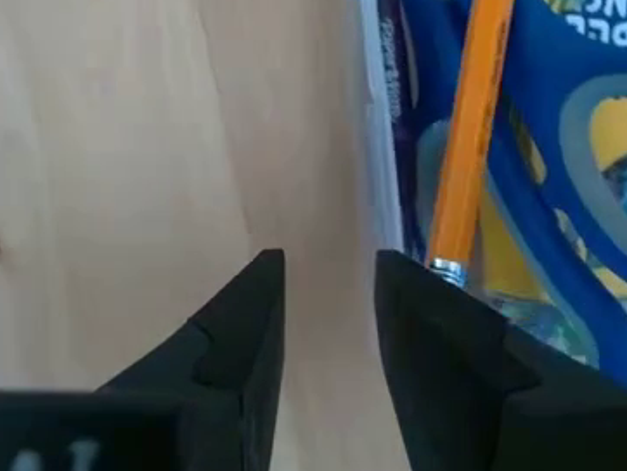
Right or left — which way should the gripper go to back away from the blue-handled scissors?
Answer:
left
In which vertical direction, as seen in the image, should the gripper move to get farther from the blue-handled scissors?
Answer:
down
